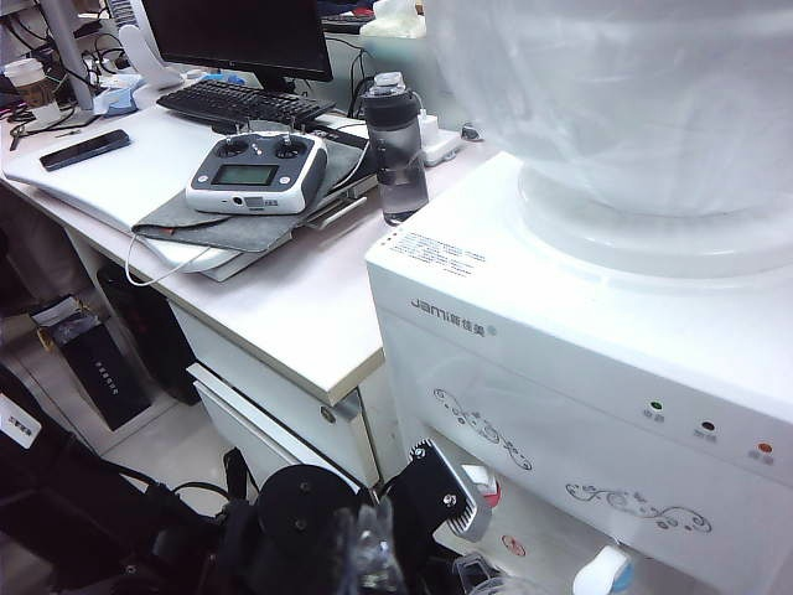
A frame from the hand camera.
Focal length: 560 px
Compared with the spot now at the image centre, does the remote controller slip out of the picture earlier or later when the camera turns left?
later
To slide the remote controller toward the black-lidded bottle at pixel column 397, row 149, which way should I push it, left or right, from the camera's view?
right
